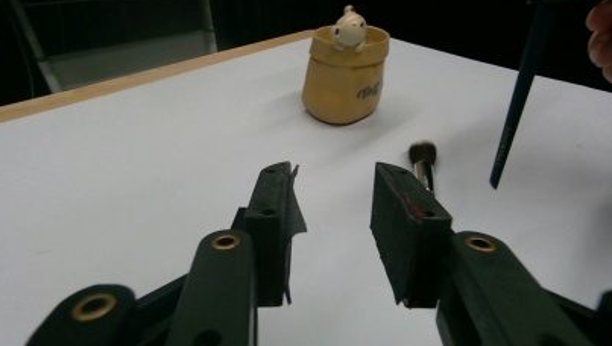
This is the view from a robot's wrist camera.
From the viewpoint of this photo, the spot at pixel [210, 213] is 23 centimeters away.
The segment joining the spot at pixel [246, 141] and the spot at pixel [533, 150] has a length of 27 centimeters.
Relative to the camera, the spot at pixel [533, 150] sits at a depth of 31 centimeters.
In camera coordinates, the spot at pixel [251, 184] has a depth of 26 centimeters.
